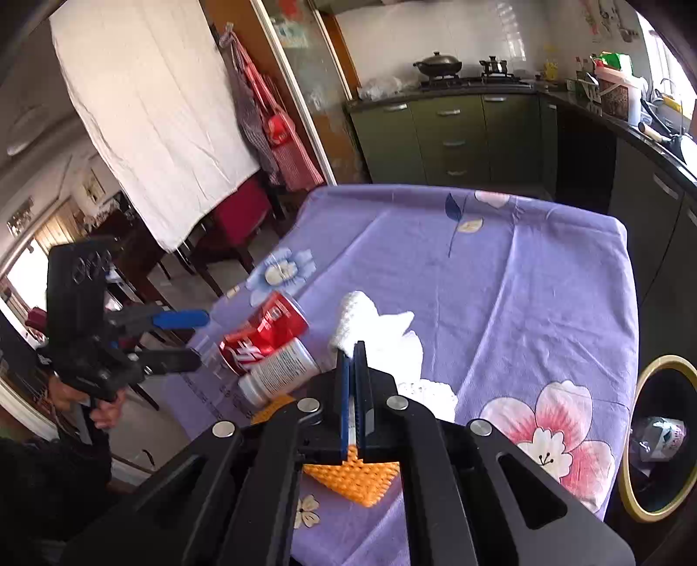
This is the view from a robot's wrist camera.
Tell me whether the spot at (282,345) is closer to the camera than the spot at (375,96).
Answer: yes
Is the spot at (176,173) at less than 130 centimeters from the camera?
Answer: yes
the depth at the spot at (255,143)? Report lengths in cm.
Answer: roughly 113.9 centimeters
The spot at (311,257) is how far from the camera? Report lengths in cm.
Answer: roughly 46.1 centimeters
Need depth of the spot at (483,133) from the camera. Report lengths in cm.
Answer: roughly 132.6 centimeters
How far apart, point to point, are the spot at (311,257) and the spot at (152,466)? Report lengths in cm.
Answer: roughly 150.3 centimeters
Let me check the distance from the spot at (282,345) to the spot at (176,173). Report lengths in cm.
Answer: roughly 93.3 centimeters
